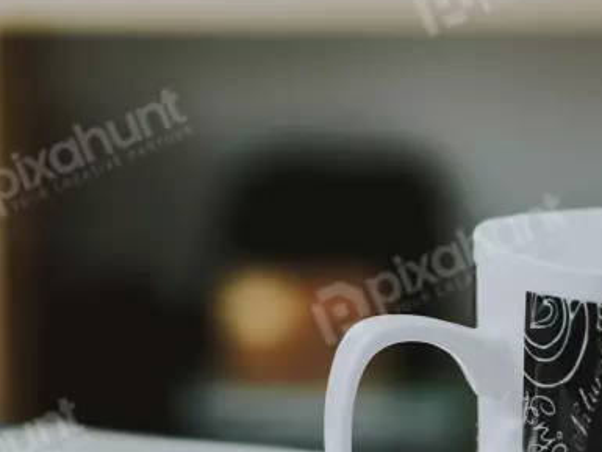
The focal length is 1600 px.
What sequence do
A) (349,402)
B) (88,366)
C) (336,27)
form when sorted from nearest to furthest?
1. (349,402)
2. (336,27)
3. (88,366)

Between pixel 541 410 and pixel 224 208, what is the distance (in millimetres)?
1280

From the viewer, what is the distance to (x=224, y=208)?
1.63 m

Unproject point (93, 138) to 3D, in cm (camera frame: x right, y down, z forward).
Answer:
(-22, -9, 166)

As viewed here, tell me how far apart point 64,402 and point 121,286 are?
0.15 meters

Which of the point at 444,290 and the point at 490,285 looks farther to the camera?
the point at 444,290

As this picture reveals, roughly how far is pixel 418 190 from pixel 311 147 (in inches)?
4.5

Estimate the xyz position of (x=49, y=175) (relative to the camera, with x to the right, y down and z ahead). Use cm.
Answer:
(-25, -5, 161)

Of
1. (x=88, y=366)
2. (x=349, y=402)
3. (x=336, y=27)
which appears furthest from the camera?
(x=88, y=366)

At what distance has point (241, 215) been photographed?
1612 mm

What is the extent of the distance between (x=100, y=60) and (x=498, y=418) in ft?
4.27

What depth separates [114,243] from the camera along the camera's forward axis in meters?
1.66

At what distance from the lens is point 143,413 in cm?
157

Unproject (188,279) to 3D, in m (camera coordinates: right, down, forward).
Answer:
(-0.11, 0.05, 1.63)

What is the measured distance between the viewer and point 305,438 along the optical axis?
144 cm

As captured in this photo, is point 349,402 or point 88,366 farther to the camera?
point 88,366

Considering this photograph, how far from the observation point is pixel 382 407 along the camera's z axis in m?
1.41

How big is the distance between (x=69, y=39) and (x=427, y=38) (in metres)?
0.37

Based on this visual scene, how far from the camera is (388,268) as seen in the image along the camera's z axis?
1.54 meters

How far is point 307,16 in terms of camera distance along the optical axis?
1.28 m

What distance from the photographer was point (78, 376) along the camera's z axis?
5.24ft

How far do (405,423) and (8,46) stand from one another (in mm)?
495
